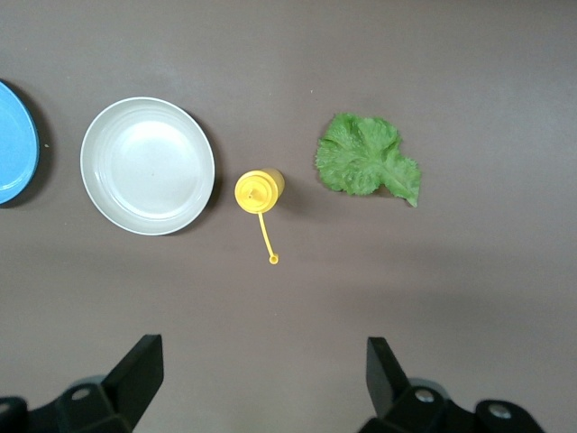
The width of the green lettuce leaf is 0.14 m.
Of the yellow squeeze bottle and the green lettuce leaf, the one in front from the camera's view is the yellow squeeze bottle.
